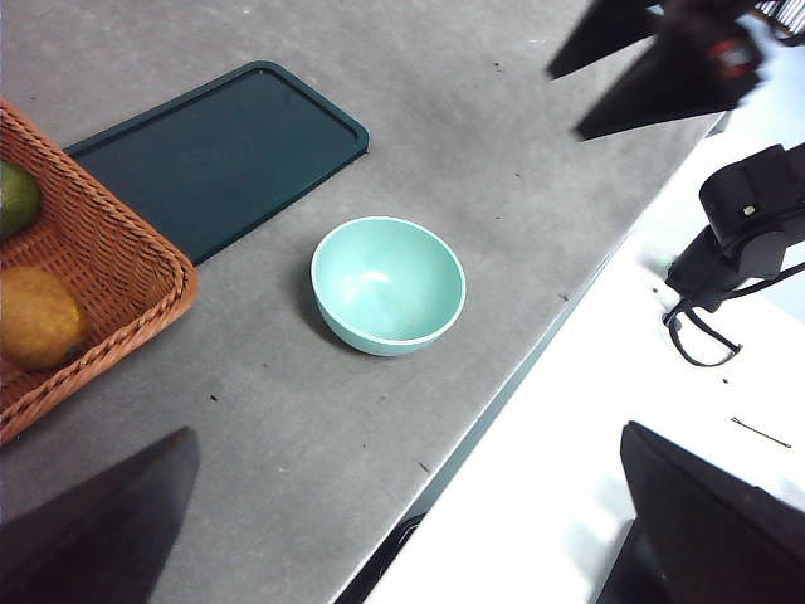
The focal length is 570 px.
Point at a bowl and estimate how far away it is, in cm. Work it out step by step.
Position in the image: (390, 288)
Edges: (356, 219), (420, 347)
Size in pixels = √((420 − 356)² + (347 − 219)²) = 143 px
True size ≈ 11.7 cm
Distance from the camera = focal length × true size ÷ size in pixels = 570 × 11.7 ÷ 143 = 46.6 cm
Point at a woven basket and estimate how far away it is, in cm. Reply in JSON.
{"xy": [132, 282], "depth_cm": 41.4}
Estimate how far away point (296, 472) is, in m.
0.391
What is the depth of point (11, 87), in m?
0.528
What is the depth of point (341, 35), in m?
0.689
